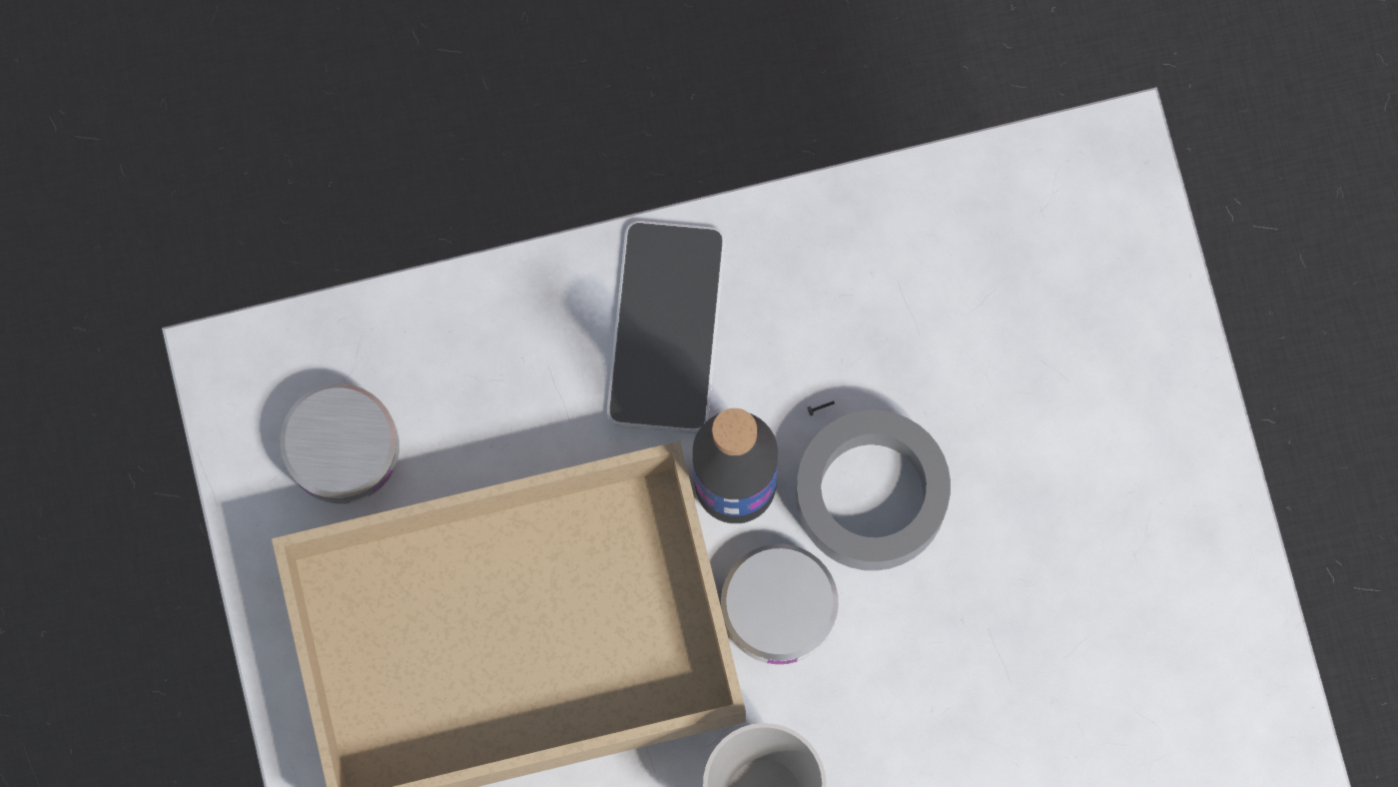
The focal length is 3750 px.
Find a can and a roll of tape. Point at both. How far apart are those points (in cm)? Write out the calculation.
Can: pixel (779, 603), depth ≈ 270.5 cm
Roll of tape: pixel (894, 438), depth ≈ 271.6 cm
Gap in the image plane ≈ 14.5 cm
Depth gap = 271.6 - 270.5 = 1.1 cm
Straight-line distance = √(gap in the image plane² + depth gap²) = √(14.5² + 1.1²) = 14.5 cm
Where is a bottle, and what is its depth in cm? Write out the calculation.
Pixel: (735, 466)
Edges: (693, 465), (777, 465)
Span in pixels = 777 - 693 = 84 px
Physical span ≈ 5.8 cm
Distance = focal length · physical span / span in pixels = 3750 · 5.8 / 84 = 258.9 cm
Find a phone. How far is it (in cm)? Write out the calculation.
Pixel: (666, 327)
Edges: (656, 428), (676, 224)
Span in pixels = √((676 - 656)² + (428 - 224)²) = 205 px
Physical span ≈ 15.5 cm
Distance = focal length · physical span / span in pixels = 3750 · 15.5 / 205 = 283.5 cm
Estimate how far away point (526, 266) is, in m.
2.79
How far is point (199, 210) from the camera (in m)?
3.61
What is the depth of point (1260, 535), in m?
2.75
